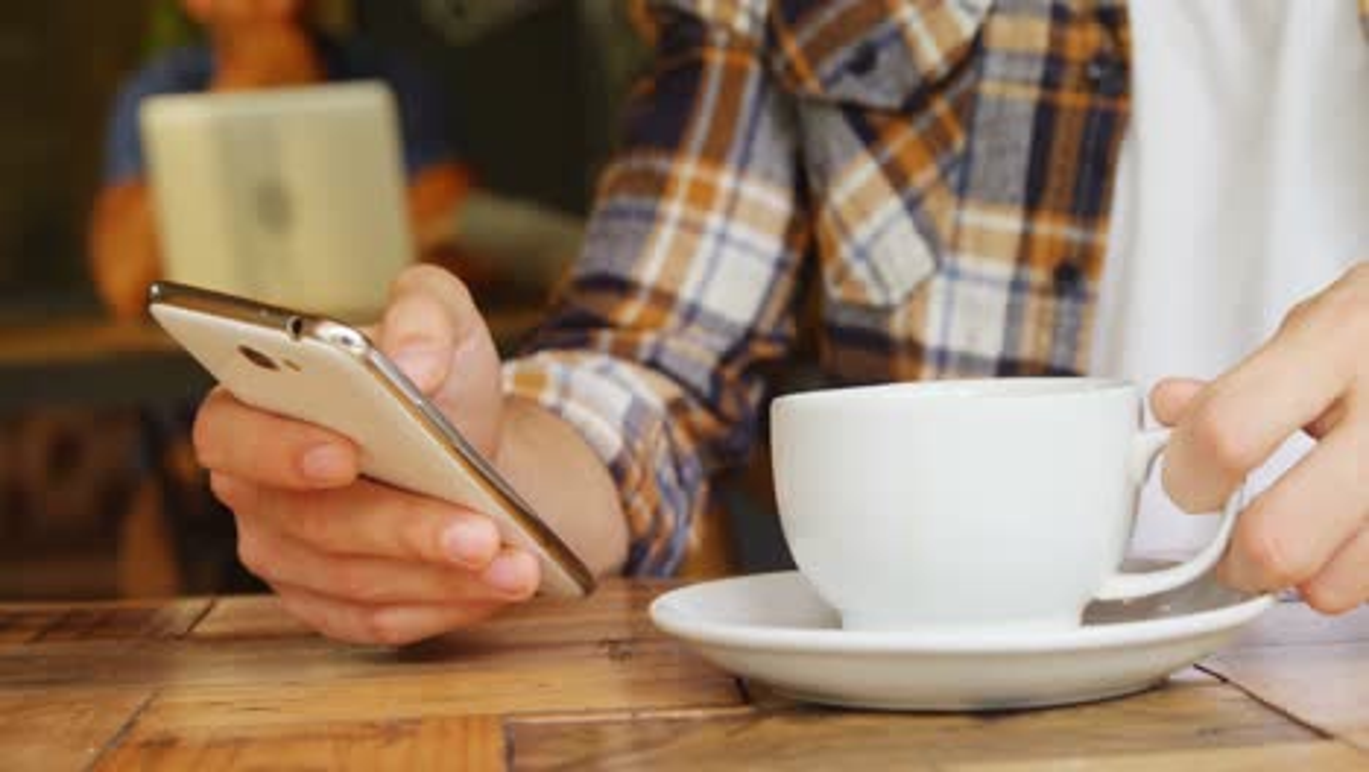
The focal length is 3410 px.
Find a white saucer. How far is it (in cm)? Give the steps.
Location: (946, 662)
Endpoints: (659, 627), (1256, 615)
Size in the image = √((1256 − 659)² + (627 − 615)²) = 597 px
True size ≈ 15.1 cm
Depth = focal length × true size ÷ size in the image = 3410 × 15.1 ÷ 597 = 86.2 cm
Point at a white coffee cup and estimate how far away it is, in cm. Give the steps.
Location: (972, 501)
Endpoints: (779, 495), (1235, 507)
Size in the image = √((1235 − 779)² + (507 − 495)²) = 456 px
True size ≈ 11.9 cm
Depth = focal length × true size ÷ size in the image = 3410 × 11.9 ÷ 456 = 89.0 cm
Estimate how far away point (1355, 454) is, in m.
0.890
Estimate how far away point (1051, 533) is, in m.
0.884
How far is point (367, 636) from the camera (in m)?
1.042
